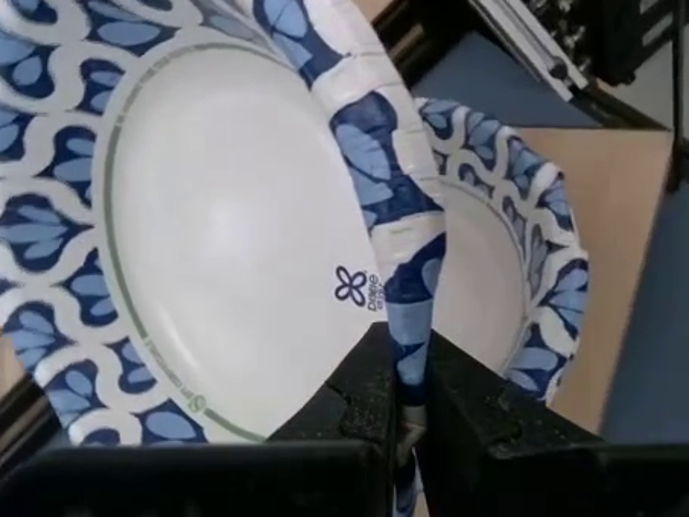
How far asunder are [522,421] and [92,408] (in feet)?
0.48

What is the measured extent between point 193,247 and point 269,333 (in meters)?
0.04

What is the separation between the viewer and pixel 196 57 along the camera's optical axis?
0.14m

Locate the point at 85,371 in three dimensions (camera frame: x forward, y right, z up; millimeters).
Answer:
(164, -86, -38)

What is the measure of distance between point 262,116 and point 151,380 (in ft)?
0.32

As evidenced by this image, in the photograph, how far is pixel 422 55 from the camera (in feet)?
1.20

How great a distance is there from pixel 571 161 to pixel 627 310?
0.08 m

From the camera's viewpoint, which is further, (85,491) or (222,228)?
(222,228)

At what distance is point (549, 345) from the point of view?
152mm

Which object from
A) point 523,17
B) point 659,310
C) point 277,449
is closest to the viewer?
point 277,449

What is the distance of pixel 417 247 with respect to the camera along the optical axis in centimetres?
7.5

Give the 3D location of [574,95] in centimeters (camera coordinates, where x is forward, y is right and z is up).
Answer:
(28.5, 13.5, 9.6)

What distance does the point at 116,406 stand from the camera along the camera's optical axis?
0.530 feet

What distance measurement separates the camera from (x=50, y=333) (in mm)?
164

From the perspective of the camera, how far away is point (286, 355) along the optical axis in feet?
0.51

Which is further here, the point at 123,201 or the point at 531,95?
the point at 531,95

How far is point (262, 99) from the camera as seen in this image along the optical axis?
139 mm

